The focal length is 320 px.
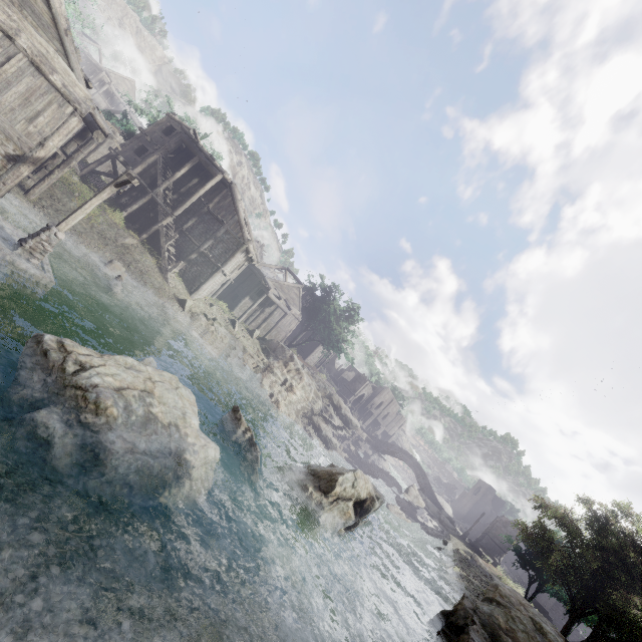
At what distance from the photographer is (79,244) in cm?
1816

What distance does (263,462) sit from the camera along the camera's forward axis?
17.3 metres

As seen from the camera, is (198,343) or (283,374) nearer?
(198,343)

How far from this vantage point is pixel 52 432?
7.36 meters

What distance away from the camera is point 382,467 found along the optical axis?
177ft

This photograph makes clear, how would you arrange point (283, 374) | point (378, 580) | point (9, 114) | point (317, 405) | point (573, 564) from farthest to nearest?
point (317, 405) → point (283, 374) → point (573, 564) → point (378, 580) → point (9, 114)

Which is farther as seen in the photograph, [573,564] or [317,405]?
[317,405]

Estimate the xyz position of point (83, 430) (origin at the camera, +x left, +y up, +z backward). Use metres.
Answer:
(5.83, -2.70, -7.89)

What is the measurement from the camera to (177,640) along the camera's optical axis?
6.20m

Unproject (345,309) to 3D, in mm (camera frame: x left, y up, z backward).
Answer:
(-3773, 1771, -49281)

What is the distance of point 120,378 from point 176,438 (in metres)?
2.47

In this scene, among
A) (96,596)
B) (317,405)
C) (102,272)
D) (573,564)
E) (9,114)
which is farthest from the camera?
(317,405)

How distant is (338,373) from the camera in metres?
76.2

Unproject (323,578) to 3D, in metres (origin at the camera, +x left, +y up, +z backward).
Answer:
(-0.10, -10.29, -12.84)

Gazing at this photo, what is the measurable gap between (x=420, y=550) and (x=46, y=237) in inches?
1243

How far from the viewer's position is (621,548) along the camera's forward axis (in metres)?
19.4

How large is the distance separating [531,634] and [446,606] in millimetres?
5611

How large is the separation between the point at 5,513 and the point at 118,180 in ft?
37.9

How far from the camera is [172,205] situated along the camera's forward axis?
90.1 feet

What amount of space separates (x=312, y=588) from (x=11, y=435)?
10.8m

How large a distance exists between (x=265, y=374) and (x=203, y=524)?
22588 mm

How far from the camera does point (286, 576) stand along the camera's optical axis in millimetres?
11164

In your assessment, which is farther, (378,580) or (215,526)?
(378,580)
